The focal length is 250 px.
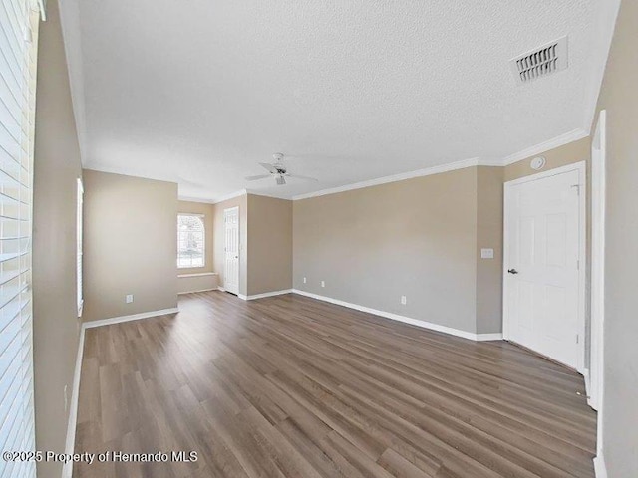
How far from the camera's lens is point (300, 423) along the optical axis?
1.86 m

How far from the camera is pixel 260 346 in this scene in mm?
3170

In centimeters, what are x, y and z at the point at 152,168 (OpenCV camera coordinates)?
(-261, -110, 398)

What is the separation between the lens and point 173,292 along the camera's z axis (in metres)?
4.61

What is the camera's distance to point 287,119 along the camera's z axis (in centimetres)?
236

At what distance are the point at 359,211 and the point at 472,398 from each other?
3399mm

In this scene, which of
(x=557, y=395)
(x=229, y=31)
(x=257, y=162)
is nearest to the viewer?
(x=229, y=31)

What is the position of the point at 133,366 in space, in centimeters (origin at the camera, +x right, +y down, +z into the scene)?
(-193, 133, 264)

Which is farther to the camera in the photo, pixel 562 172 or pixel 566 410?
pixel 562 172

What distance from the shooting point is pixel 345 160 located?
11.7ft

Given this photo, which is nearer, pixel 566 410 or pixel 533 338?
pixel 566 410

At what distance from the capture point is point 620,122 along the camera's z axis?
3.90 feet

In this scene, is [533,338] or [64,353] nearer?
[64,353]

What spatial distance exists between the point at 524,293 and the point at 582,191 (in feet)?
4.29

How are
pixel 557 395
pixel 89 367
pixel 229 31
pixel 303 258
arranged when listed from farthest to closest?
pixel 303 258
pixel 89 367
pixel 557 395
pixel 229 31

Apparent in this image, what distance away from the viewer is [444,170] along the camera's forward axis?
373cm

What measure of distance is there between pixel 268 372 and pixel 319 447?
103 cm

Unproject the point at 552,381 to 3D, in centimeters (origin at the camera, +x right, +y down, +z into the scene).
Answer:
(223, 136, 242)

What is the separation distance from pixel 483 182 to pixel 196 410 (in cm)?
405

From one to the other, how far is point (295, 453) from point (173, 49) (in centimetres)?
260

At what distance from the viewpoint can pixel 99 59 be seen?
5.23 feet

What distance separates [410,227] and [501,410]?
8.63 ft

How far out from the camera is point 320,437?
1.73 metres
